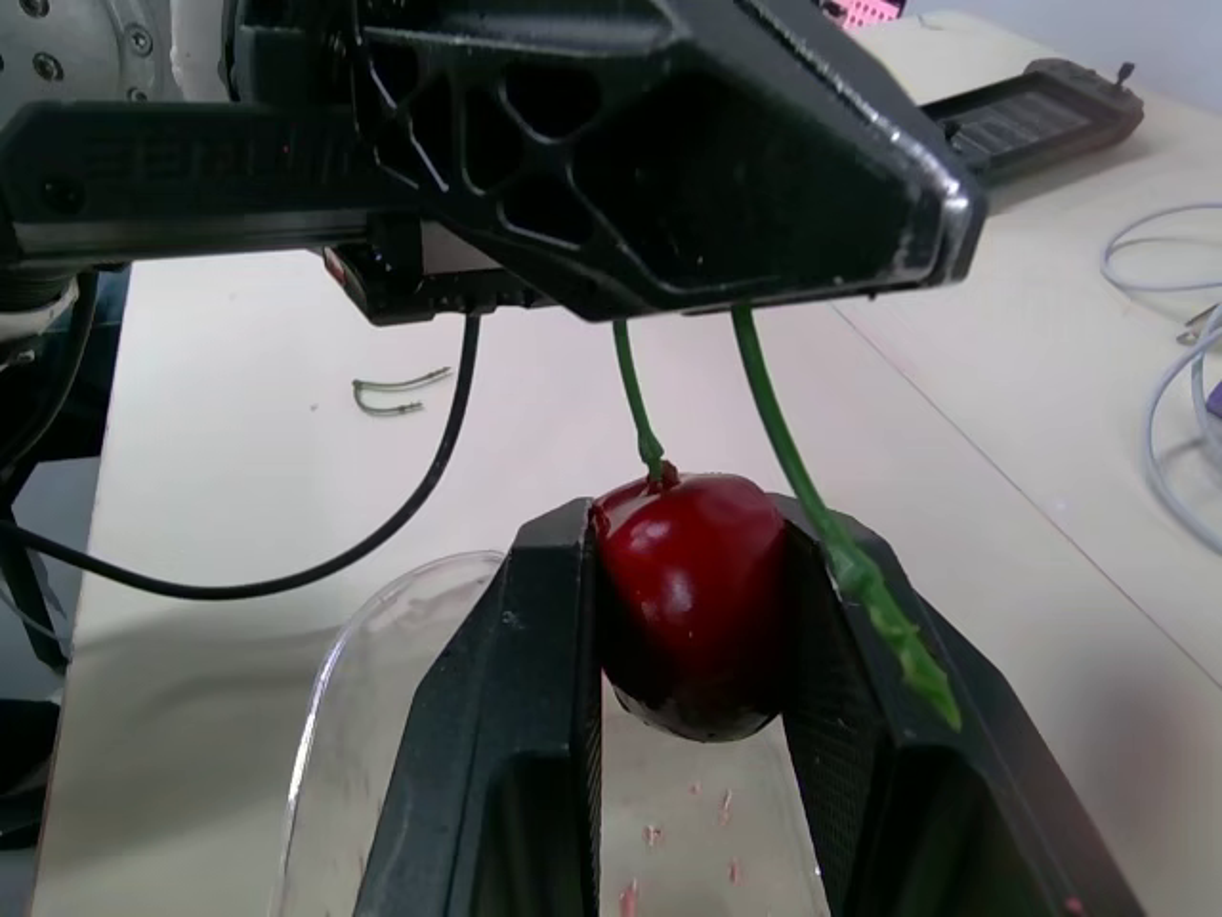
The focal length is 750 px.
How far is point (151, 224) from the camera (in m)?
0.090
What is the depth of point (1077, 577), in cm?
29.1
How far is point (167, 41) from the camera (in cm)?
14.8
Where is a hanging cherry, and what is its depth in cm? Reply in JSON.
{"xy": [690, 608], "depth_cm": 7.4}
